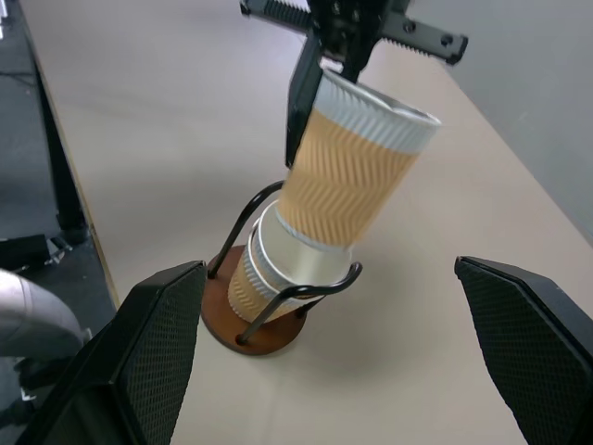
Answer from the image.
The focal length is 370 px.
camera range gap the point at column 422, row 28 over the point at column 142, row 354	12.4 centimeters
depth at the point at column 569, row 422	6.3 centimeters
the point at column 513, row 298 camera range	7.7 centimeters
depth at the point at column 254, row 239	25.5 centimeters
